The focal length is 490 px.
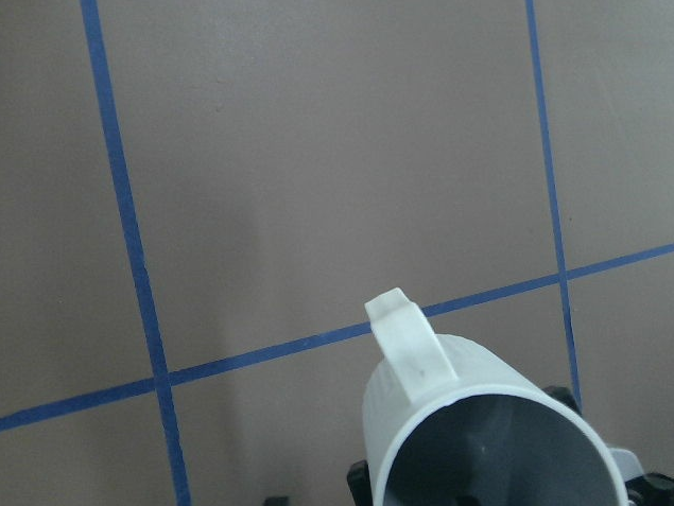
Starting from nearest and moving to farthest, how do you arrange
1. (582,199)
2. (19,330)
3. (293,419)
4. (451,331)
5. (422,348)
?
1. (422,348)
2. (19,330)
3. (293,419)
4. (451,331)
5. (582,199)

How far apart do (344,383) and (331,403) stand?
19mm

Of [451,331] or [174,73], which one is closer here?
[174,73]

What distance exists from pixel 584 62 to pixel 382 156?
271 mm

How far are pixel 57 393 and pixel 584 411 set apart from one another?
0.486 meters

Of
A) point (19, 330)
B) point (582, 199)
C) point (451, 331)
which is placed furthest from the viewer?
point (582, 199)

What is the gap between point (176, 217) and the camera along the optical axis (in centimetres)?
35.0

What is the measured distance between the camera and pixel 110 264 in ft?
1.091

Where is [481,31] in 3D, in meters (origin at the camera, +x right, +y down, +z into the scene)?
(0.135, -0.208, 0.463)

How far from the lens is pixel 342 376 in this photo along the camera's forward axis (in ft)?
1.316

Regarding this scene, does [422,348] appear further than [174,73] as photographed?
No

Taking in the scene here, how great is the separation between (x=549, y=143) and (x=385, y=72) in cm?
19.3

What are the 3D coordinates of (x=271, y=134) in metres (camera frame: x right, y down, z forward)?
(-0.050, -0.091, 0.379)

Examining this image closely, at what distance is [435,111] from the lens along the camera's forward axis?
0.441m

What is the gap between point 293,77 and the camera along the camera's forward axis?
38.7 cm

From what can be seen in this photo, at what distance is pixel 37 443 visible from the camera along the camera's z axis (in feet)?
1.029

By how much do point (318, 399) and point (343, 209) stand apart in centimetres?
15.4

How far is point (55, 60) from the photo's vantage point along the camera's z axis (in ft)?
1.052

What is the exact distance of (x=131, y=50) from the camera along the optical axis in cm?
33.9

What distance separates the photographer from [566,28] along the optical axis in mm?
508

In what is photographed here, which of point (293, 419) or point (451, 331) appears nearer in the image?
point (293, 419)

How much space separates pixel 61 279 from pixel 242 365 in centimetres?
13.6

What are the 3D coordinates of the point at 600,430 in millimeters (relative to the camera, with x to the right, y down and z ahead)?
(280, 188, 522)
